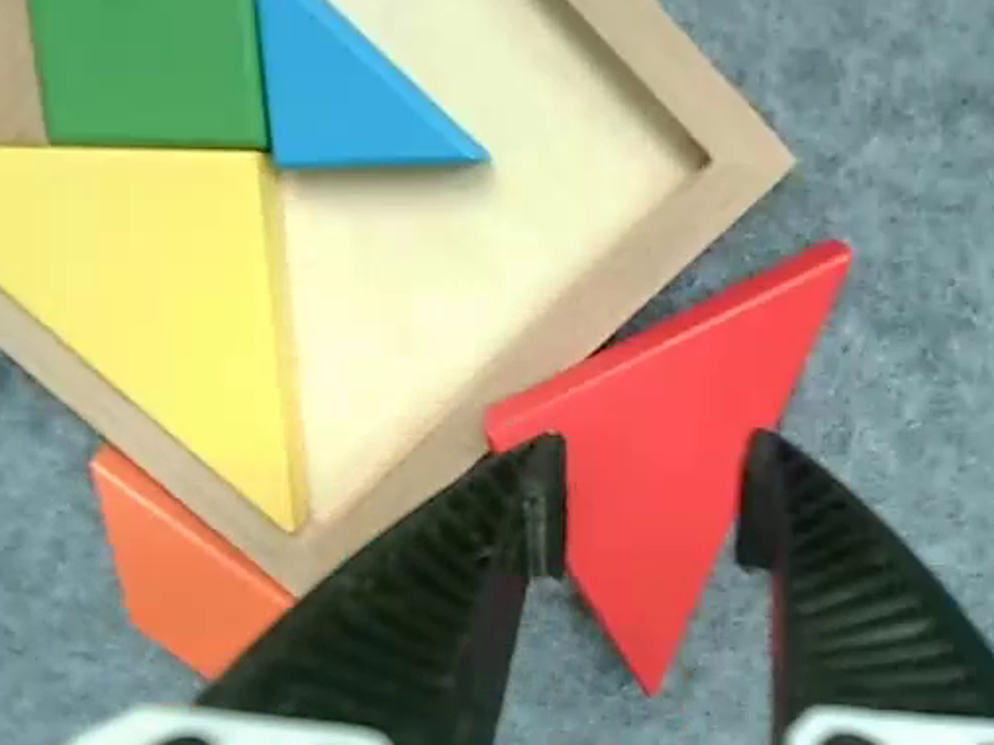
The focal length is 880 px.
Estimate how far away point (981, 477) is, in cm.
16.4
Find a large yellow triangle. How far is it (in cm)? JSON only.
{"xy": [144, 253], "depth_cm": 14.8}
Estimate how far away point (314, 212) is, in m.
0.152
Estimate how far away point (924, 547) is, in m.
0.167
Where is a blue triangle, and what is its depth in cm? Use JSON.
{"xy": [346, 108], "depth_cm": 14.1}
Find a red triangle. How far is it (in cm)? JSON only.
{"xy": [659, 412], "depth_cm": 14.7}
